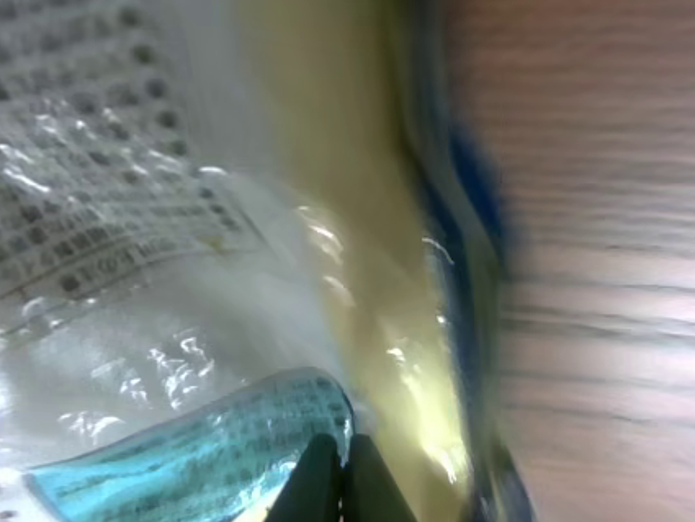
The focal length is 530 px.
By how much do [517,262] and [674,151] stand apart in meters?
0.026

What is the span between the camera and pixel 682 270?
80 mm

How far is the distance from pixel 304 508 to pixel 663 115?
0.068 meters

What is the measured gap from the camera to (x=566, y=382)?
0.094 metres

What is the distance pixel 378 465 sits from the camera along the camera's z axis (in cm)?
7.9

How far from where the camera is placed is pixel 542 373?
9.4 cm

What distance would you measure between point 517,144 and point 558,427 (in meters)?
0.056

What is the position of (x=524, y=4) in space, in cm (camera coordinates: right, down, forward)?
(2.2, -3.2, 6.6)

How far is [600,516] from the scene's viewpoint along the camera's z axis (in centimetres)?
11.0

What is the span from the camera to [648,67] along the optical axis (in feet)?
0.220

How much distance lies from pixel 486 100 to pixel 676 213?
0.104 feet

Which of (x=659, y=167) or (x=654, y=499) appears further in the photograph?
(x=654, y=499)

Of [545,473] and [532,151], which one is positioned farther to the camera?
[545,473]

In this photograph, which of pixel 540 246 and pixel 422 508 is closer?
pixel 540 246

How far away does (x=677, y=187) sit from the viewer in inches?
2.91

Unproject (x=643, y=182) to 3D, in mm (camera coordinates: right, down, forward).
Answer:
(41, -11, 74)

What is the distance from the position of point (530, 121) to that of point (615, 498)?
80mm

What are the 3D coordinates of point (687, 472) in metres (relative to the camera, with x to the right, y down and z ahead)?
(0.064, 0.040, 0.100)

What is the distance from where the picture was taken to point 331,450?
8.3cm

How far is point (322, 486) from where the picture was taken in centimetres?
7.1
